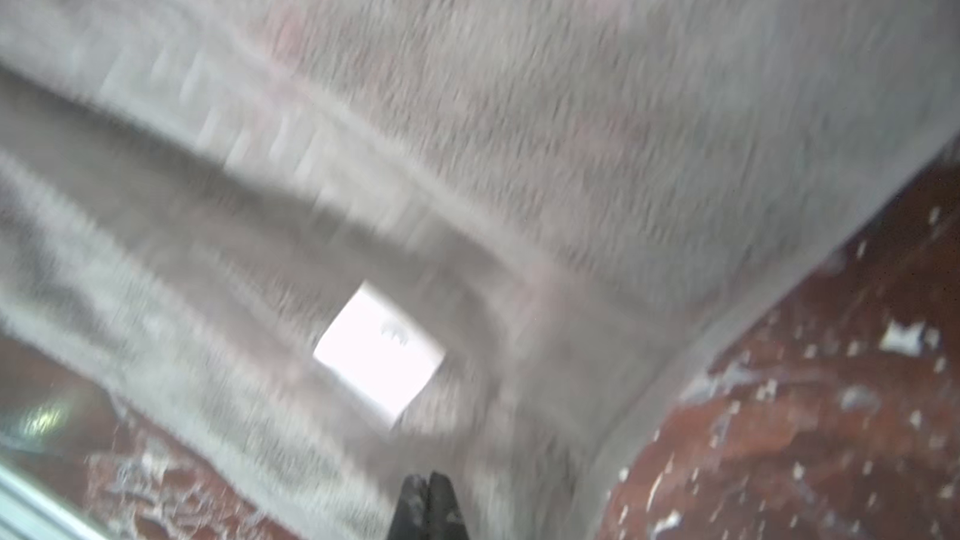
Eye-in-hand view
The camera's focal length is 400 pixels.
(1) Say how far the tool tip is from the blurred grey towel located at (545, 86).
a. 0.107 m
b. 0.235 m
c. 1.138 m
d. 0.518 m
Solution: a.
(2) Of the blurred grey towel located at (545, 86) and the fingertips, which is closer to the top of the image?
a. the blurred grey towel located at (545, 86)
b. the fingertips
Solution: a.
